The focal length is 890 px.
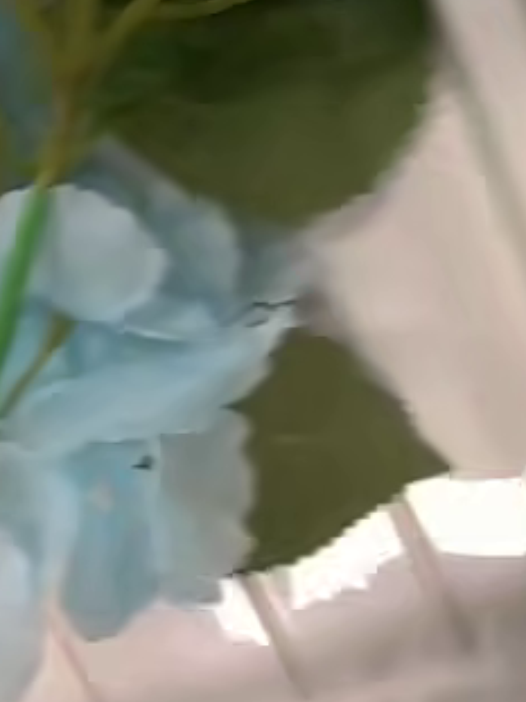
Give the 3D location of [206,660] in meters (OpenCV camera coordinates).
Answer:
(-0.016, 0.090, 0.272)

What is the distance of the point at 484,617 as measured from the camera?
255mm

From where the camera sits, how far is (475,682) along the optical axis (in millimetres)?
262

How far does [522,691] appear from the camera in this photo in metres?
0.260

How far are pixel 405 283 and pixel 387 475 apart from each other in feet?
0.172

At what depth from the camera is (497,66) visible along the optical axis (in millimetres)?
208

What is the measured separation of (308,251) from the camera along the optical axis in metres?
0.232

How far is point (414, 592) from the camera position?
0.839 feet

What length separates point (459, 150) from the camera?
216mm

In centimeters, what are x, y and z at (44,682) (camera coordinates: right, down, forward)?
(-6.7, 10.0, 28.5)

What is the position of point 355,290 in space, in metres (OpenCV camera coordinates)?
(0.024, -0.016, 0.233)

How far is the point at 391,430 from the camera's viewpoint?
9.47 inches

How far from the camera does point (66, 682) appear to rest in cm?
28.2
